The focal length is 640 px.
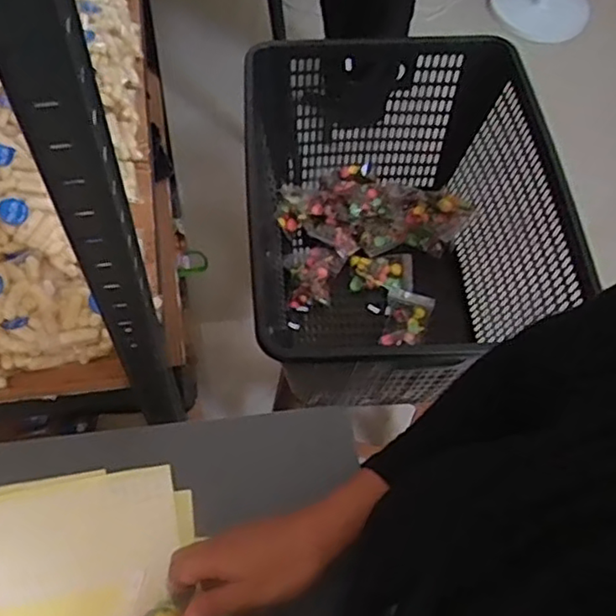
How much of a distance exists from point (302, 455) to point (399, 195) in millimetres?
671

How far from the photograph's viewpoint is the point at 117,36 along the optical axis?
79.0 cm

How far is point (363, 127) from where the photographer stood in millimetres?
1086

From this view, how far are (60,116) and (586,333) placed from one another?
1.165ft

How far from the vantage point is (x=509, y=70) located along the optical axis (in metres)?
1.00

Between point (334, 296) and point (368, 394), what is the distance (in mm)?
180

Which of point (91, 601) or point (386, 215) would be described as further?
point (386, 215)

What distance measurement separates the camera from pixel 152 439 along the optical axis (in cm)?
56.3

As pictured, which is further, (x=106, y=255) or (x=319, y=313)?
(x=319, y=313)

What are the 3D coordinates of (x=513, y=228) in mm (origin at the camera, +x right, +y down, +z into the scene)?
(306, -118, 988)

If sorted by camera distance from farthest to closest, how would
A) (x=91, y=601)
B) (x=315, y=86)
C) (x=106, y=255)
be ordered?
(x=315, y=86), (x=91, y=601), (x=106, y=255)

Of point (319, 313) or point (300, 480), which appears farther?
point (319, 313)

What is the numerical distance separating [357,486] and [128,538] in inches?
8.10

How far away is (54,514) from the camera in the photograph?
51.9 cm

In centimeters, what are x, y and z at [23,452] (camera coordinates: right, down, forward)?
(-25.1, 12.8, 54.8)

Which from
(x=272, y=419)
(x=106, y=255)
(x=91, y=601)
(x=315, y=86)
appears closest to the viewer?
(x=106, y=255)

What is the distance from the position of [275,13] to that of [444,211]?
0.62 metres

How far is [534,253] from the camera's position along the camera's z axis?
0.93m

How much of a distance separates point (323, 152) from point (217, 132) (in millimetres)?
753

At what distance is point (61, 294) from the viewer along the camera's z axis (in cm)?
61.3

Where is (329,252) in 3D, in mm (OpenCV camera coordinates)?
(35, -93, 1082)

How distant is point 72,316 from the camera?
1.949ft

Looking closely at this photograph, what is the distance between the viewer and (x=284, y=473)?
557mm
